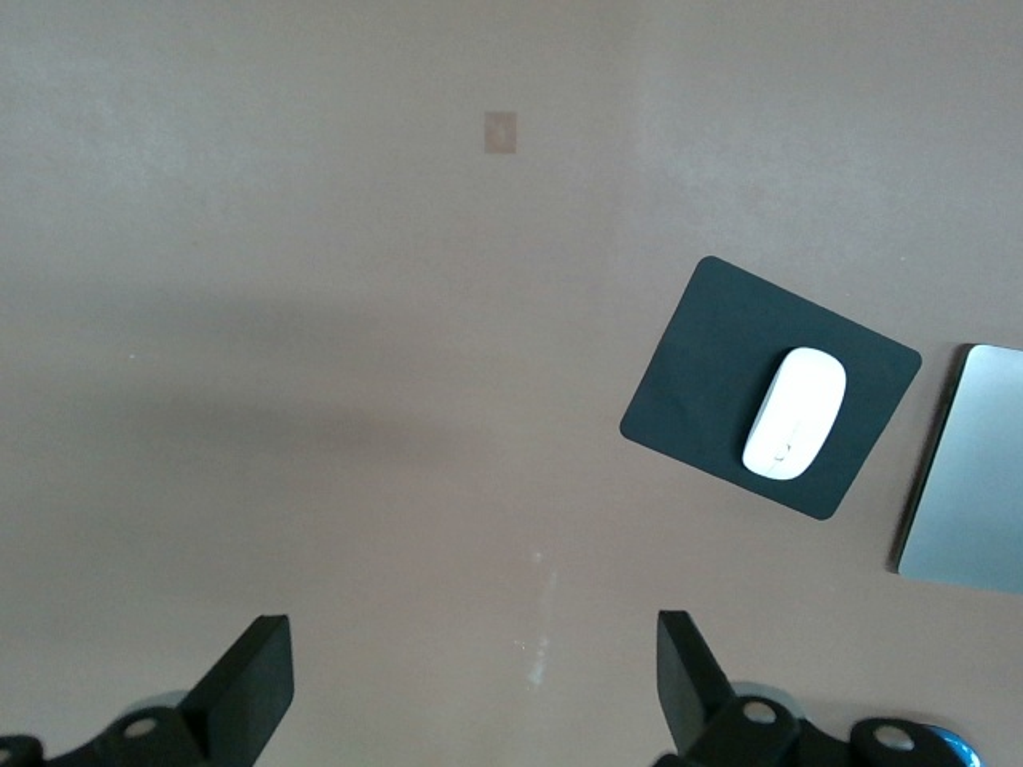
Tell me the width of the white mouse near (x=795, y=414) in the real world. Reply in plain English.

Side to side, the width of the white mouse near (x=795, y=414) is about 6.2 centimeters.

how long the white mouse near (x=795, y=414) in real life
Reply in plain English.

End to end, the white mouse near (x=795, y=414) spans about 10.8 centimeters.

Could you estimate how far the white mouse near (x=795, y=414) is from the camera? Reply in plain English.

From where the picture was taken, the white mouse near (x=795, y=414) is about 49.3 centimeters away.

